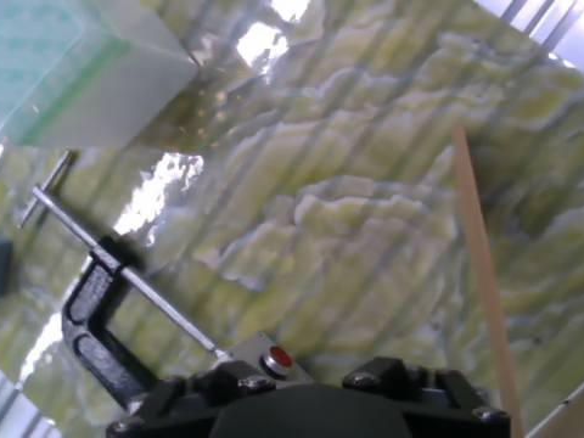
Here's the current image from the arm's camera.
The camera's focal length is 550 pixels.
How much distance separates the camera from the point at <583, 369>? In cm, please. No need to be exact. -> 43 cm
Next, the distance between the point at <271, 95> and the point at <20, 151>. In cm, please. No need to be exact. -> 30 cm
Checking: how far is the point at <271, 95> from my camera right now? In cm, please. No need to be exact. -> 50 cm
How far off is the point at <20, 151> from whoever took this picture? In cm, please. No need to be exact. -> 61 cm
